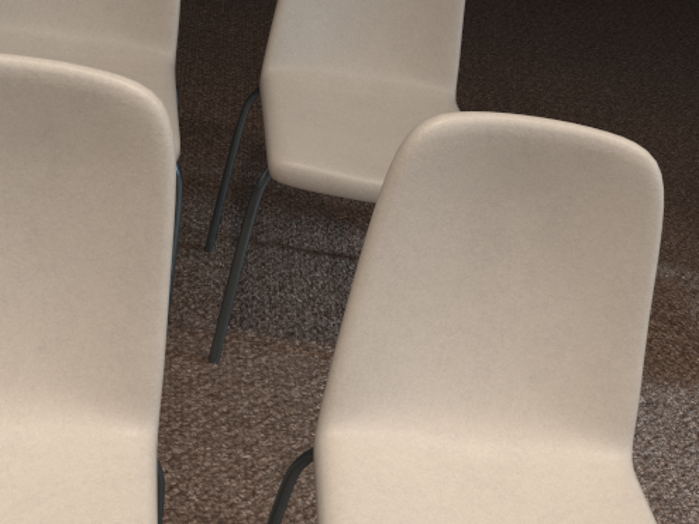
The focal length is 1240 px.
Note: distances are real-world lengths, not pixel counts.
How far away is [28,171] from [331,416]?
19.5 inches

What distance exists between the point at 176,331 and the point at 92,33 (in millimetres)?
637

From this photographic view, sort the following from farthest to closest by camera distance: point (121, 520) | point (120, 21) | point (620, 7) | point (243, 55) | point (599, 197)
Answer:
point (620, 7)
point (243, 55)
point (120, 21)
point (599, 197)
point (121, 520)

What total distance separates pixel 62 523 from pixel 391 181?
54cm

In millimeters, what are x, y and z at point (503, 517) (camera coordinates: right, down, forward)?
(195, 313, 1629)

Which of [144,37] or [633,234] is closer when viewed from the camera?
[633,234]

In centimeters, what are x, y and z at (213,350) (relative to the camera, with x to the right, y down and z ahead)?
(-26, 17, 253)

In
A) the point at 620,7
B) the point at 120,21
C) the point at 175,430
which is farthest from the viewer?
the point at 620,7

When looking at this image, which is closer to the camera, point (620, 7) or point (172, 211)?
point (172, 211)

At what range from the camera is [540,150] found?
1597 millimetres

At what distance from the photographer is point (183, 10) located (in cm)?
414

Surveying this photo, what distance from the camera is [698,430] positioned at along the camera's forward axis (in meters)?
2.67

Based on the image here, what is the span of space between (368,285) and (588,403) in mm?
359

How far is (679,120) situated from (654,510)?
2075 millimetres

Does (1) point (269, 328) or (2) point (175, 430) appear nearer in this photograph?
(2) point (175, 430)

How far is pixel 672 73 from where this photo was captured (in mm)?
4597

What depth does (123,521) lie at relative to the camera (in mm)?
1472

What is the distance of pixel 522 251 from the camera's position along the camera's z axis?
1.67 m

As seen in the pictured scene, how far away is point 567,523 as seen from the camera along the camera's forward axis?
1.63 m

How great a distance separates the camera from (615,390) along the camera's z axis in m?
1.72

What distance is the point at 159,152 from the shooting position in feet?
4.85

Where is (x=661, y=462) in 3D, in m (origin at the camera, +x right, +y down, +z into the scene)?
(0.62, 0.39, 2.55)

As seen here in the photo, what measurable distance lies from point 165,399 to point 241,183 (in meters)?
0.89
